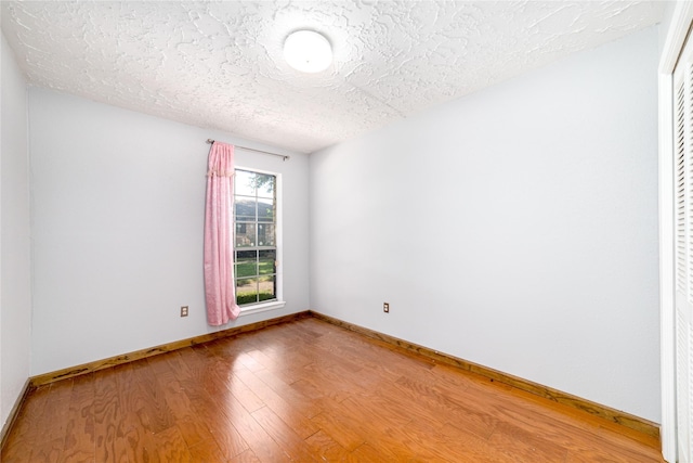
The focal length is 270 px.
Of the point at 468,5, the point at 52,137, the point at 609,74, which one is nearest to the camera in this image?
the point at 468,5

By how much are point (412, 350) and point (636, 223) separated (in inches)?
77.7

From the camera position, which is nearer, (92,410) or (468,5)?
(468,5)

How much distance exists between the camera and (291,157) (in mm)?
3844

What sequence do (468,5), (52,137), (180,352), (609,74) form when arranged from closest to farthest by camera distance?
1. (468,5)
2. (609,74)
3. (52,137)
4. (180,352)

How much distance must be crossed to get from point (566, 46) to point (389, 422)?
8.67ft

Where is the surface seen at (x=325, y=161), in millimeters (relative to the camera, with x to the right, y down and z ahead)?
(-292, -975, 3770)

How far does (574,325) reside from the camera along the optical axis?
183 centimetres

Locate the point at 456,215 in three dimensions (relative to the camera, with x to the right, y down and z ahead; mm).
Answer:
(979, -145, 2426)

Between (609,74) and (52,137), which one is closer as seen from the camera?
(609,74)

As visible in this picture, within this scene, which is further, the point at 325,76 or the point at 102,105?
the point at 102,105

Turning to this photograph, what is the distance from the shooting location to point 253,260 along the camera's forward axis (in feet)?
11.8

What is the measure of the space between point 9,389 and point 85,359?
67cm

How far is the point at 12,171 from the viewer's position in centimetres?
180

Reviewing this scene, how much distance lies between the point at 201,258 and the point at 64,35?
6.67ft

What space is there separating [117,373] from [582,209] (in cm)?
380

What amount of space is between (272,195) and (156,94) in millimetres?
1705

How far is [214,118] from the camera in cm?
281

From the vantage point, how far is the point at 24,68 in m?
1.94

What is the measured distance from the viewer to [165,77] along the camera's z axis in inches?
81.6

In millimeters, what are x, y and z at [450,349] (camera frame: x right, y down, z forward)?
(940, 1062, 2449)

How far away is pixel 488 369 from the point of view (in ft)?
7.25

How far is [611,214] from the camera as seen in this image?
66.9 inches
